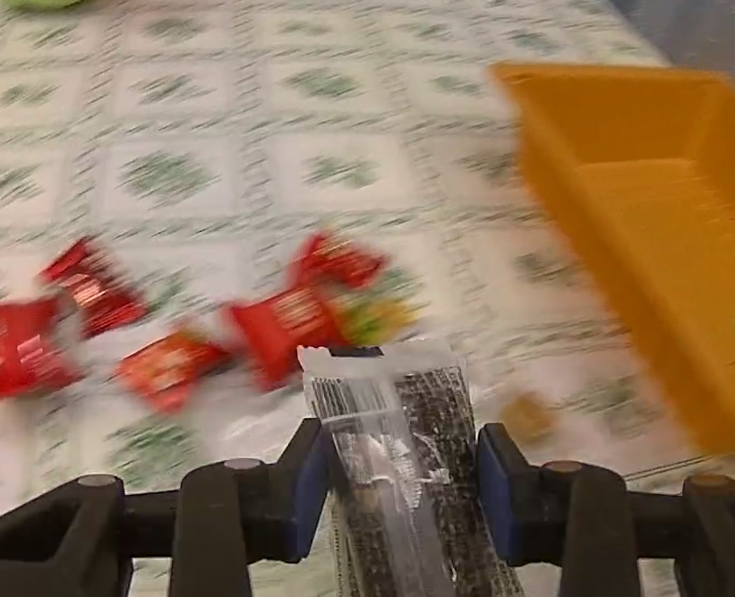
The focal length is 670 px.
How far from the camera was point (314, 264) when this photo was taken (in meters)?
0.316

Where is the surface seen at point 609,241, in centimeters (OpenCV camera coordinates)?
(11.5, -2.7, 30.3)

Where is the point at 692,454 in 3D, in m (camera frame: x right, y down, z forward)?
(0.154, 0.076, 0.288)

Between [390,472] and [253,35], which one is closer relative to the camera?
[390,472]

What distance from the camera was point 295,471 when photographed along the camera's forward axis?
10.7 centimetres

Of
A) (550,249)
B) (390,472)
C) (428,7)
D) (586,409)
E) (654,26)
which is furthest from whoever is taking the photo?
(654,26)

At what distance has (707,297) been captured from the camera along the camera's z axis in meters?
0.364

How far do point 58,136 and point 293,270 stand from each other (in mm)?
189

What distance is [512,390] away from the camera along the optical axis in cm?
30.2

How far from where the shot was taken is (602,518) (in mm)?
84

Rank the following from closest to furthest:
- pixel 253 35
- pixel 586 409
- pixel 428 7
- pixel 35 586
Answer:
pixel 35 586 → pixel 586 409 → pixel 253 35 → pixel 428 7

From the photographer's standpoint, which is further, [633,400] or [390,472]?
[633,400]

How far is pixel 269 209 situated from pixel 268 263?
0.039 metres

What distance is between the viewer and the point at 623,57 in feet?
1.815

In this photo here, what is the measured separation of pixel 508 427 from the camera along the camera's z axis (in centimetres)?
28.3

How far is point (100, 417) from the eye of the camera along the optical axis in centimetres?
26.3

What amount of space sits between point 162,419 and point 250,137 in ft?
0.634

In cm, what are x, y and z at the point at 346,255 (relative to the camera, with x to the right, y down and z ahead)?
(-1.0, -2.1, 32.1)

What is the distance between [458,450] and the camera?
0.143 metres

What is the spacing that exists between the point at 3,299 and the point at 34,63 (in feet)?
0.717

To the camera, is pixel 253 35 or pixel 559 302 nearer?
pixel 559 302

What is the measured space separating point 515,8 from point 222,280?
428 millimetres

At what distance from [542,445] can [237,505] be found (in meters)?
0.220
